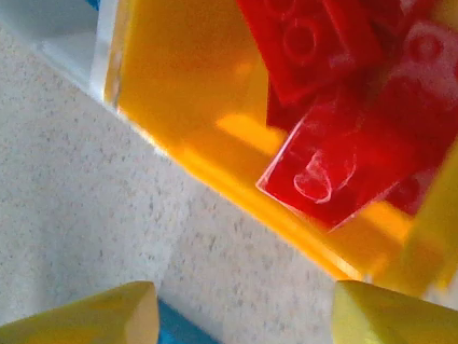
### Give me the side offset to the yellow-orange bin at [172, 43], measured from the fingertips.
For the yellow-orange bin at [172, 43]: 2.7 centimeters left.

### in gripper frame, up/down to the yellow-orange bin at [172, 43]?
Shift 3.5 centimeters up to line up.

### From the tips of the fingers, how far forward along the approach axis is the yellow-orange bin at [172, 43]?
Around 9.4 centimeters to go.

